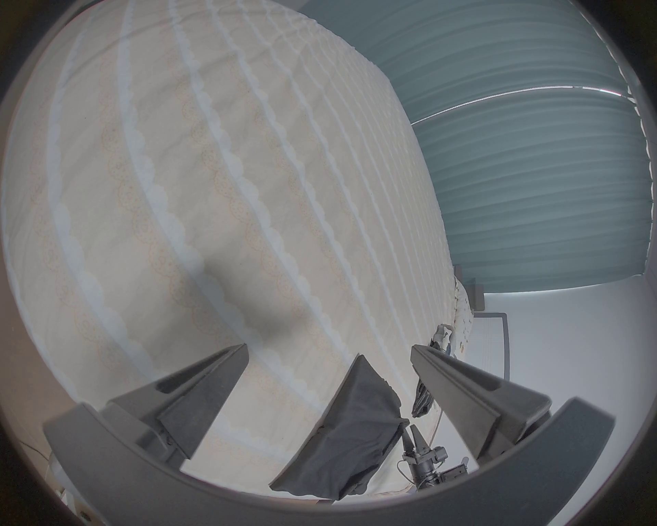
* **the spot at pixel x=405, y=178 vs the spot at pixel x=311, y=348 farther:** spot at pixel x=405, y=178
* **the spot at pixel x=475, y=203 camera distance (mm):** 1128
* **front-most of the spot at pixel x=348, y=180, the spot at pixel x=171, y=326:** spot at pixel x=171, y=326
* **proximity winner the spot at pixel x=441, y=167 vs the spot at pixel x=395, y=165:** spot at pixel x=395, y=165
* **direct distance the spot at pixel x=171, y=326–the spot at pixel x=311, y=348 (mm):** 144
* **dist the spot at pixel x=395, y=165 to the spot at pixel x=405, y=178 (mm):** 72
